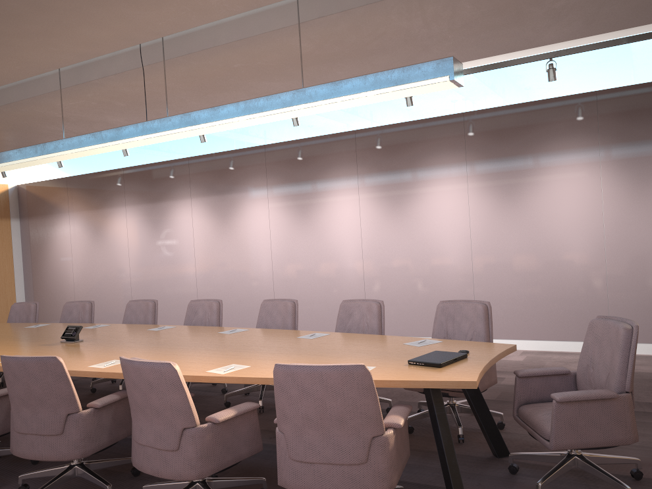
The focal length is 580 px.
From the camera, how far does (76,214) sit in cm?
1120

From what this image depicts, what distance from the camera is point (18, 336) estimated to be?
5814mm

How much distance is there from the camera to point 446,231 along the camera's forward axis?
25.1 ft

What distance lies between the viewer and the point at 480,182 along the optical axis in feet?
24.3

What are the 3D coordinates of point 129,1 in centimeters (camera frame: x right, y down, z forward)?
(-124, -153, 369)

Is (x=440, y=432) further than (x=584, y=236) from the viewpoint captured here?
No

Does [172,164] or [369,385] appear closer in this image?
[369,385]

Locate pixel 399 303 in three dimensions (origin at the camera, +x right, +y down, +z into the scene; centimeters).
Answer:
(101, 81, 801)

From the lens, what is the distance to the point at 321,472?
2.73 m

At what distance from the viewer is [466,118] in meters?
7.46

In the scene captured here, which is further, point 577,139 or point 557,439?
point 577,139

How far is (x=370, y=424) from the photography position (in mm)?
2691

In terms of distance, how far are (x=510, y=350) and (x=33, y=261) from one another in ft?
35.5

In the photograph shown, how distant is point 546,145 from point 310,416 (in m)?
5.45

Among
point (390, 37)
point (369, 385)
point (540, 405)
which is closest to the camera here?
point (369, 385)

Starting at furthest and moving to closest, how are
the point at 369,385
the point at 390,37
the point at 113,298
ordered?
the point at 113,298
the point at 390,37
the point at 369,385

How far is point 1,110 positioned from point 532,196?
6070mm

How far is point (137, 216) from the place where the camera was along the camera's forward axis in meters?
10.4

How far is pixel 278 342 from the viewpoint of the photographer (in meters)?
4.51

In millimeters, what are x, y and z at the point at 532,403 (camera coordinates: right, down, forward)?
(1295, 1000, 3650)

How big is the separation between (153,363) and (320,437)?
947mm

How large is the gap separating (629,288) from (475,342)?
3569 millimetres

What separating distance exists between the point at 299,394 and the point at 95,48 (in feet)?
10.7
